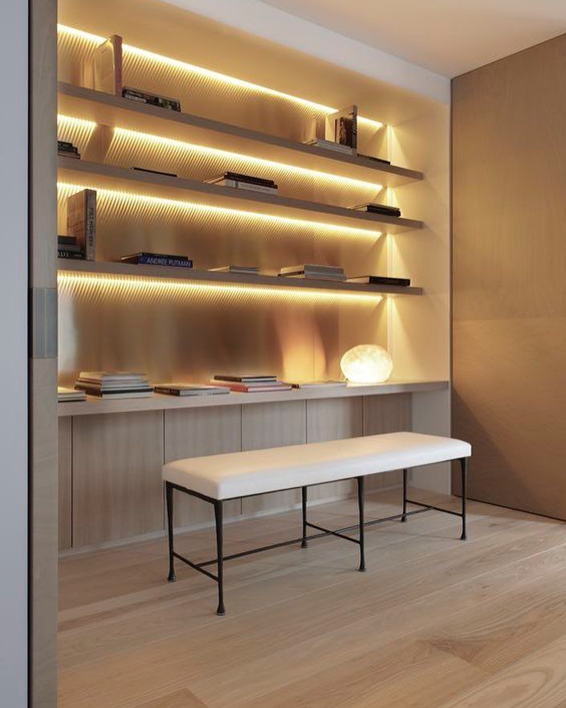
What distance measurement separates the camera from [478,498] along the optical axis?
3.65 m

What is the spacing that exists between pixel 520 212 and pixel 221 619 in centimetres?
256

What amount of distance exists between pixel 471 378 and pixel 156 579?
6.99ft

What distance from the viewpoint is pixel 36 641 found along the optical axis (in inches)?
43.6

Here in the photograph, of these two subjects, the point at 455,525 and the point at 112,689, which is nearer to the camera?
the point at 112,689

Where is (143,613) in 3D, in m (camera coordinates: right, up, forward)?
(-0.47, -0.88, 2.15)

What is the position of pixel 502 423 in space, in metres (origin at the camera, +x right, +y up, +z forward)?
(1.21, -0.38, 3.52)

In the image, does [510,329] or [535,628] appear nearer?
[535,628]

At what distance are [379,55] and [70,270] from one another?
2097 mm

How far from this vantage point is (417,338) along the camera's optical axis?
3992 mm

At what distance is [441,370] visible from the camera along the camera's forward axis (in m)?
3.85

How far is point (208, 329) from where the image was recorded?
10.8 ft

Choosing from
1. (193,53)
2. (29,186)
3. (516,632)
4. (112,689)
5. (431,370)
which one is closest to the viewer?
(29,186)

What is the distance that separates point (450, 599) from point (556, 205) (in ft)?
6.79

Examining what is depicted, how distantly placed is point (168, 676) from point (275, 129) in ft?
9.35

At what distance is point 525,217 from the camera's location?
338 centimetres

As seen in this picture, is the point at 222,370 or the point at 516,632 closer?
the point at 516,632

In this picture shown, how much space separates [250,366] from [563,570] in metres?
1.80

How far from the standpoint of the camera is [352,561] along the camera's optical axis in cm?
264

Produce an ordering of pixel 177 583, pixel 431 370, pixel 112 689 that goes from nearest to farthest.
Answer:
pixel 112 689, pixel 177 583, pixel 431 370

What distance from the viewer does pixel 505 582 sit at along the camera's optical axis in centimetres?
240

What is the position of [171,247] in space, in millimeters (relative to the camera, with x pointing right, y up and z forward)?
(-560, 536, 3189)

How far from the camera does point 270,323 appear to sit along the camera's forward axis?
357cm
